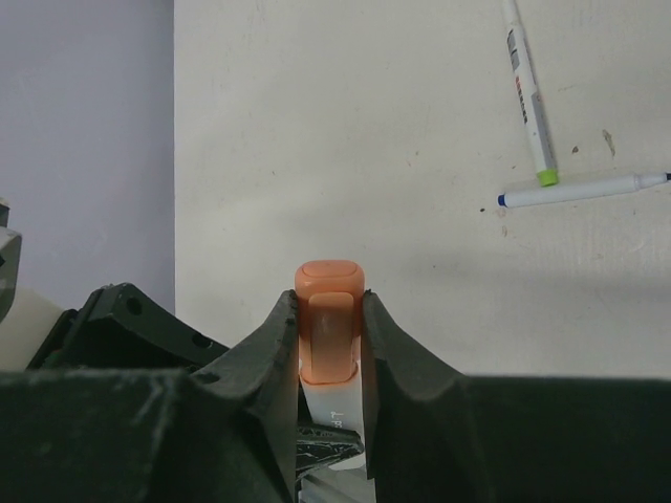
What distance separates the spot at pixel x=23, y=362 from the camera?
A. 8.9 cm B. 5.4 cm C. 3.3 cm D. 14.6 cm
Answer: D. 14.6 cm
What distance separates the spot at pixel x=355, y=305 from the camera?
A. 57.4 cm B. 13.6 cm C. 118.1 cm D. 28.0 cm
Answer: B. 13.6 cm
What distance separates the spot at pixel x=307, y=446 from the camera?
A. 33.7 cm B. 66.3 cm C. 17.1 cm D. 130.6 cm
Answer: C. 17.1 cm
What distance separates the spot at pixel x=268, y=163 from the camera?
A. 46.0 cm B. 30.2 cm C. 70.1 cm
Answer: A. 46.0 cm
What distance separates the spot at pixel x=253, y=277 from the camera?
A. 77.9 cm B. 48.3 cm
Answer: B. 48.3 cm
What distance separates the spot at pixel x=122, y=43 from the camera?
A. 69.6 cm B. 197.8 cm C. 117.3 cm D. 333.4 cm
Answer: A. 69.6 cm
